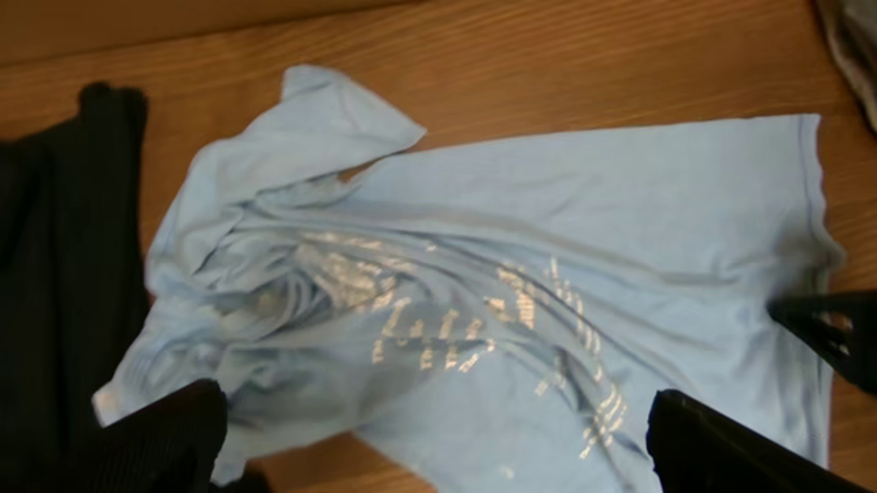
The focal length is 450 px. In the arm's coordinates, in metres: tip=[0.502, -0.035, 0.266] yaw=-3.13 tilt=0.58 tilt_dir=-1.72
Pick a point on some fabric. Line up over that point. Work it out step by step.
Fabric: pixel (455, 306)
Spot straight below the gripper: (404, 328)
Error right in the picture ~ 0.042 m
Error up in the picture ~ 0.019 m
Picture right, in the arm's axes = (cos(yaw), sin(yaw)) = (cos(-3.13), sin(-3.13)) = (-1.000, -0.012)
Picture up, in the arm's axes = (-sin(yaw), cos(yaw)) = (0.012, -1.000)
Move = error right * picture right + error up * picture up = 0.042 * (-1.000, -0.012) + 0.019 * (0.012, -1.000) = (-0.042, -0.020) m
Goal = tip + move = (0.502, -0.035) + (-0.042, -0.020) = (0.460, -0.055) m
Distance to move = sqrt((-0.042)**2 + (-0.020)**2) = 0.047 m
Lined up to begin with (within 0.02 m)? 0.047 >= 0.02, so no
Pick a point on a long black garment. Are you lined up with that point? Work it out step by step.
Long black garment: pixel (71, 264)
Spot straight below the gripper: (404, 328)
Error right in the picture ~ -0.254 m
Error up in the picture ~ 0.048 m
Picture right, in the arm's axes = (cos(yaw), sin(yaw)) = (cos(-3.13), sin(-3.13)) = (-1.000, -0.012)
Picture up, in the arm's axes = (-sin(yaw), cos(yaw)) = (0.012, -1.000)
Move = error right * picture right + error up * picture up = -0.254 * (-1.000, -0.012) + 0.048 * (0.012, -1.000) = (0.255, -0.045) m
Goal = tip + move = (0.502, -0.035) + (0.255, -0.045) = (0.757, -0.080) m
Distance to move = sqrt(0.255**2 + (-0.045)**2) = 0.259 m
Lined up (within 0.02 m)? 0.259 >= 0.02, so no
